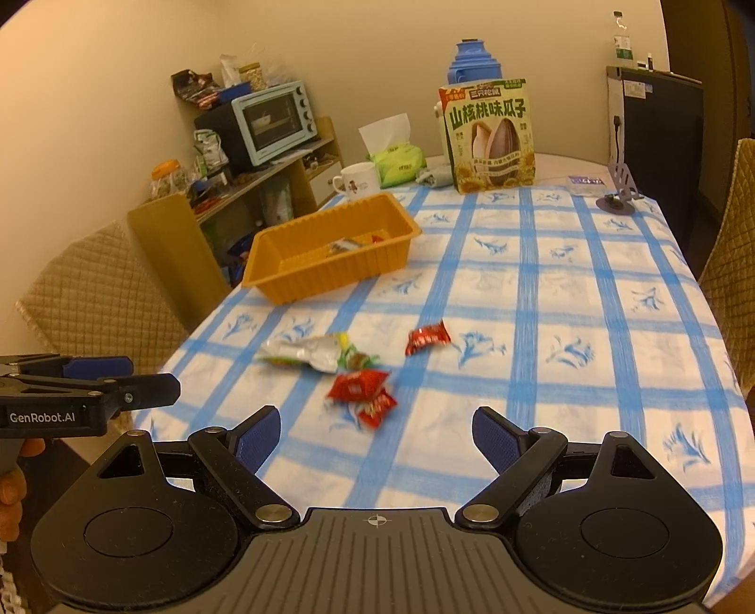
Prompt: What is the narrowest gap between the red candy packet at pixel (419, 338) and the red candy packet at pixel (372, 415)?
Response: about 2.7 in

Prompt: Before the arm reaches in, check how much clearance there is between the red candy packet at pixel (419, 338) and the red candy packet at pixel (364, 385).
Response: about 1.9 in

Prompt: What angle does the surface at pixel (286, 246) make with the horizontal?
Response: about 75 degrees

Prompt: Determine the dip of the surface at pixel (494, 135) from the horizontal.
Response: about 90 degrees

